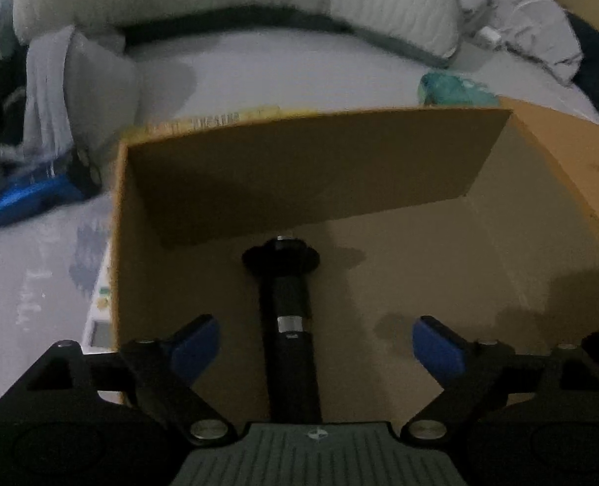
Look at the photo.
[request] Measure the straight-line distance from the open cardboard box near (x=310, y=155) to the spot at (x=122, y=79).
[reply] distance from the open cardboard box near (x=310, y=155) to the spot at (x=122, y=79) is roughly 273 millimeters
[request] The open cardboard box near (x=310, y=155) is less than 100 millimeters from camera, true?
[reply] No.
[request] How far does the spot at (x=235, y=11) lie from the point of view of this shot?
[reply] From the lens, the spot at (x=235, y=11) is about 537 millimeters away.
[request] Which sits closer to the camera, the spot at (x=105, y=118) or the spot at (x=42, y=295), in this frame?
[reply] Checking the spot at (x=105, y=118) against the spot at (x=42, y=295), the one with less depth is the spot at (x=42, y=295).
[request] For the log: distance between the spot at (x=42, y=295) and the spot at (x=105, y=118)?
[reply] The Euclidean distance from the spot at (x=42, y=295) to the spot at (x=105, y=118) measures 199 millimeters.
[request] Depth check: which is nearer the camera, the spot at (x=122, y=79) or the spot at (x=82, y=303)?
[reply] Comparing the spot at (x=122, y=79) with the spot at (x=82, y=303), the nearer to the camera is the spot at (x=82, y=303).
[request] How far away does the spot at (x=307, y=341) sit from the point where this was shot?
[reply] The image puts the spot at (x=307, y=341) at a depth of 226 millimeters.
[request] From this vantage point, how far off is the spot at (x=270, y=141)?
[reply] The range from the camera to the spot at (x=270, y=141) is 223 millimeters.
